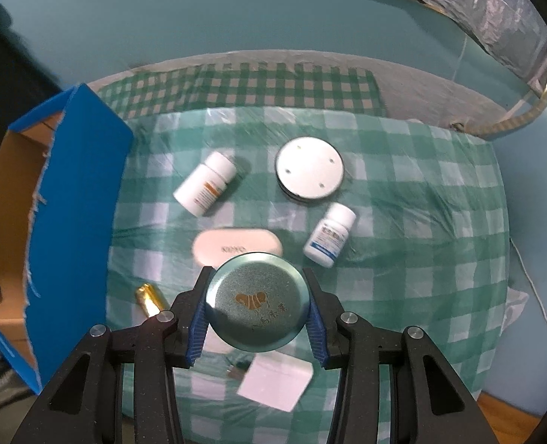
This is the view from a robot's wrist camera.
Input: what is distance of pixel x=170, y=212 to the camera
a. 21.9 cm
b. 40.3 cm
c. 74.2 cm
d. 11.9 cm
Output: a
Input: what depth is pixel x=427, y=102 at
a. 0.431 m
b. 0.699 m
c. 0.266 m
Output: b
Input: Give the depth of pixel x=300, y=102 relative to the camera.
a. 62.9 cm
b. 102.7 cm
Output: a
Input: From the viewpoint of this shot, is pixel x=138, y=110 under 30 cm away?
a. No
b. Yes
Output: a
